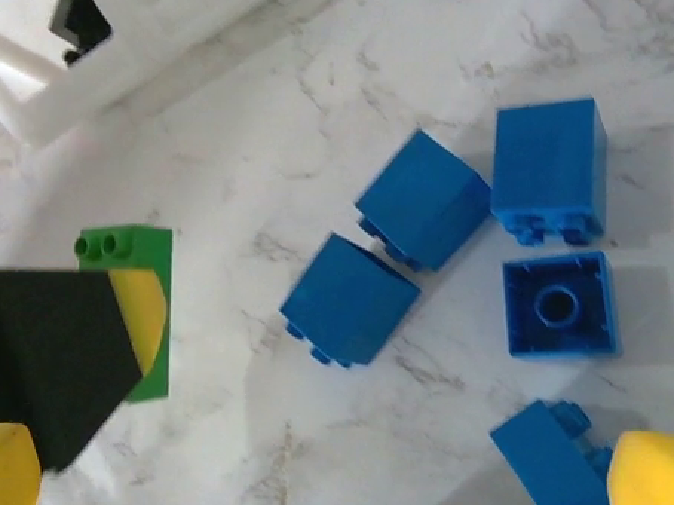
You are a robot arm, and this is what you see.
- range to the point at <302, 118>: 29.4 centimetres.
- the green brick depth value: 20.8 centimetres.
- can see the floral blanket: NO.
